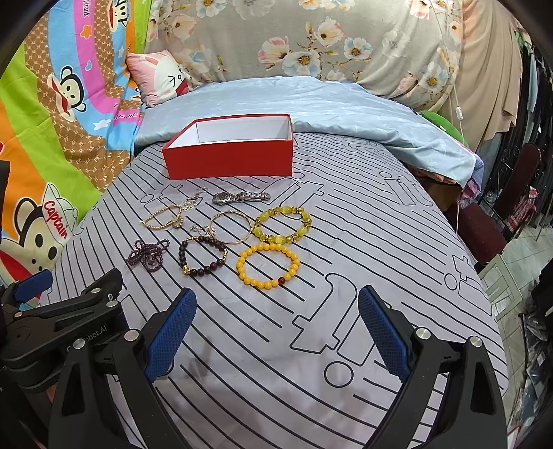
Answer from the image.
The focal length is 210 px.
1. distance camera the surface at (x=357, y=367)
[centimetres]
15.1 cm or so.
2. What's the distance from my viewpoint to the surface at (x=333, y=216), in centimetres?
Roughly 28.7 cm from the viewpoint.
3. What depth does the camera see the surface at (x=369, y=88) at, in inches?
Around 38.9 in.
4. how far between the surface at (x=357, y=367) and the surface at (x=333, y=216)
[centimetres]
19.5 cm
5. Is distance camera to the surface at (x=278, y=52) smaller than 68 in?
yes
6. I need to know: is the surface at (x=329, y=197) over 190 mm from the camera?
yes
